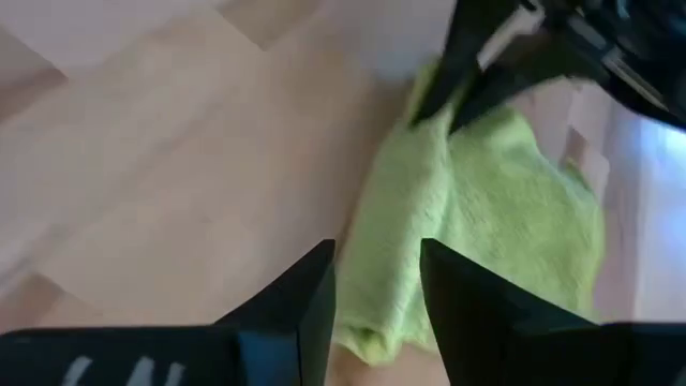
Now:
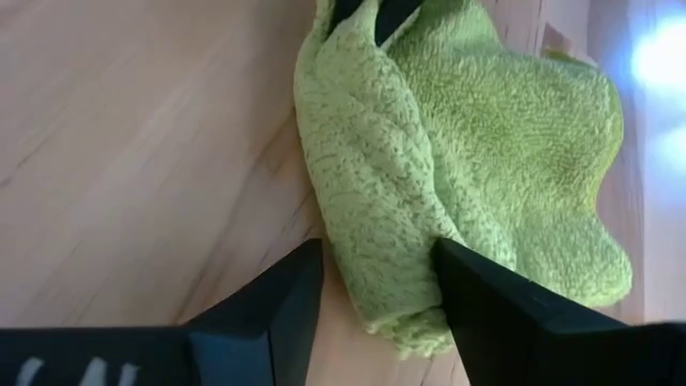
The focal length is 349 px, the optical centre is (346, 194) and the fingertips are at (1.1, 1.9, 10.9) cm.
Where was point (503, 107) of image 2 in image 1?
[523, 205]
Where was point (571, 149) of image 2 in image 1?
[568, 247]
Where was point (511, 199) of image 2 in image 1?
[524, 276]
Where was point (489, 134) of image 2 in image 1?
[513, 225]
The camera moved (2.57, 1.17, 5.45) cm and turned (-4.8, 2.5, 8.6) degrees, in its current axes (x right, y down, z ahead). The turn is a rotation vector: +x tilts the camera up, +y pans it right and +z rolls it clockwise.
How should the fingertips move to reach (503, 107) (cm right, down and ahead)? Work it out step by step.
Match in image 1: (523, 205)
Lens distortion: small
Without the rotation = (523, 205) rotated by (4.8, -2.5, -8.6) degrees = (502, 151)
Shift in y = 151 - 107 = 44 px
Pixels from centre = 151 - 194 = -43 px
Depth = (focal length * move down - pixels from centre * move ahead) / shift = (349 * 1.17 - (-43) * 5.45) / 44 = (408.33 - (-234.35)) / 44 = 642.68 / 44 = 14.6 cm
Right of the camera = (x - centre x) * depth / focal length = (503 - 346) * 14.6 / 349 = 6.6 cm
Down from the camera = (y - centre y) * depth / focal length = (107 - 194) * 14.6 / 349 = -3.6 cm
From the fingertips = (right, down, depth) - fingertips = (6.6, -3.6, 14.6) - (1.1, 1.9, 10.9) = (5.5, -5.5, 3.7) cm
Between the fingers? no
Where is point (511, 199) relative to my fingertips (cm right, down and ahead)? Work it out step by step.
Match in image 1: (524, 276)
Lens distortion: small
Without the rotation = (524, 276) rotated by (4.8, -2.5, -8.6) degrees = (511, 219)
Shift in y = 219 - 199 = 20 px
Pixels from centre = 219 - 194 = 25 px
Depth = (focal length * move down - pixels from centre * move ahead) / shift = (349 * 1.17 - 25 * 5.45) / 20 = (408.33 - 136.25) / 20 = 272.08 / 20 = 13.6 cm
Right of the camera = (x - centre x) * depth / focal length = (511 - 346) * 13.6 / 349 = 6.4 cm
Down from the camera = (y - centre y) * depth / focal length = (199 - 194) * 13.6 / 349 = 0.2 cm
From the fingertips = (right, down, depth) - fingertips = (6.4, 0.2, 13.6) - (1.1, 1.9, 10.9) = (5.3, -1.7, 2.7) cm
Between the fingers? no
